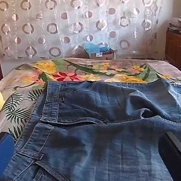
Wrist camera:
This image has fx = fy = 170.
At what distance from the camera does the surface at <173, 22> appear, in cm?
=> Depth: 206.2 cm.
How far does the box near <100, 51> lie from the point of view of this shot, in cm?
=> The camera is 211.7 cm from the box near <100, 51>.
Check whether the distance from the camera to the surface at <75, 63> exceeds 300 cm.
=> No
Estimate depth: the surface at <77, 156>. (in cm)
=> 32.4 cm.
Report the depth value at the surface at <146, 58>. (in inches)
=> It's 91.1 in away.
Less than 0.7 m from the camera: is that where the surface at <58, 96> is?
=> Yes
